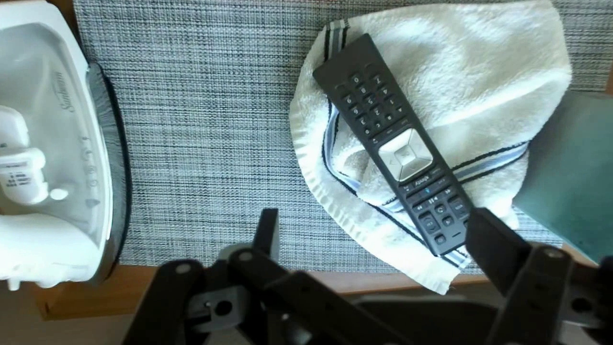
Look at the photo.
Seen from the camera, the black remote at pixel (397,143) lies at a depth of 274 millimetres.
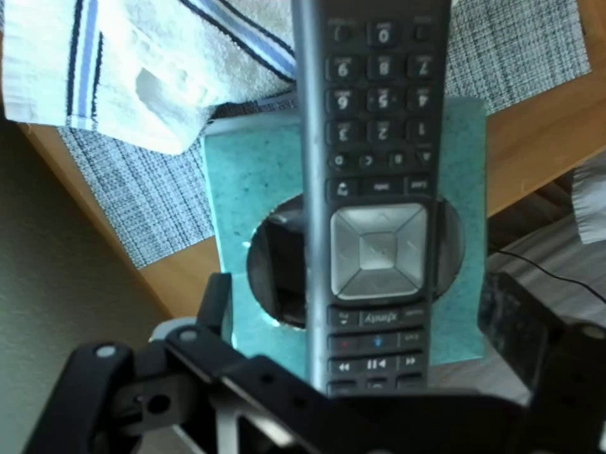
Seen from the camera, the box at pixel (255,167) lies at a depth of 170 millimetres.
